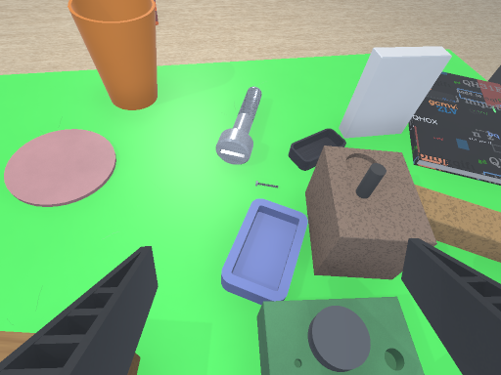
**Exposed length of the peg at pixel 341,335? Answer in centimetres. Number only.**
1.1

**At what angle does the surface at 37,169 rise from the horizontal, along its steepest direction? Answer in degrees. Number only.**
0

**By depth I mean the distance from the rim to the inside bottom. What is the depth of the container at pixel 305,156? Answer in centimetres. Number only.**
1.3

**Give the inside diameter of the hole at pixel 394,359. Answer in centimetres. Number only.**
1.3

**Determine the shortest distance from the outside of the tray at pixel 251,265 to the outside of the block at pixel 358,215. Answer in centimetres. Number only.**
0.6

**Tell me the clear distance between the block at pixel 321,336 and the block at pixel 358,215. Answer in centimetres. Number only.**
2.9

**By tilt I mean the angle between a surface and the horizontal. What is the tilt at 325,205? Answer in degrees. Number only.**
90

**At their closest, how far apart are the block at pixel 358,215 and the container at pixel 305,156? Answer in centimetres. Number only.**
3.1

